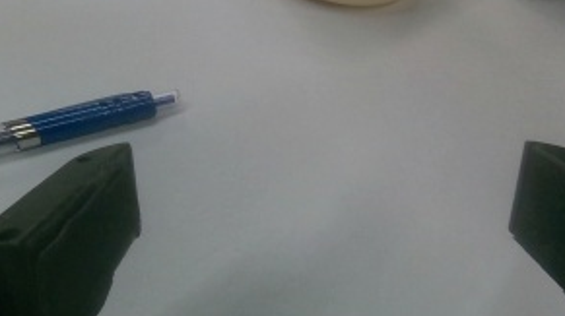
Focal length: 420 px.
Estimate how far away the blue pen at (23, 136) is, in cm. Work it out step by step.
Actual size ≈ 1.1 cm
Endpoints: (19, 119), (27, 149)
Apparent size = √((27 - 19)² + (149 - 119)²) = 31 px
Distance from the camera = focal length × actual size / apparent size = 420 × 1.1 / 31 = 14.9 cm
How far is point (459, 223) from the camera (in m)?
0.155
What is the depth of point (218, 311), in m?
0.127
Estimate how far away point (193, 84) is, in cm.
19.2
